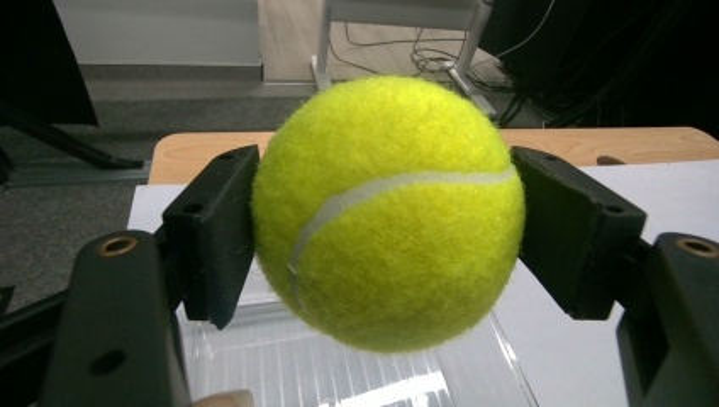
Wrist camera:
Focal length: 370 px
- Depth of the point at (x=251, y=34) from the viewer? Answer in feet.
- 5.2ft
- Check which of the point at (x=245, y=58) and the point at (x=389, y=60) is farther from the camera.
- The point at (x=389, y=60)
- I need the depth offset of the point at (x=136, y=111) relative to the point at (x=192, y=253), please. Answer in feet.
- 4.5ft
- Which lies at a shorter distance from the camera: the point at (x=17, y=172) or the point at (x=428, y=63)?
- The point at (x=17, y=172)
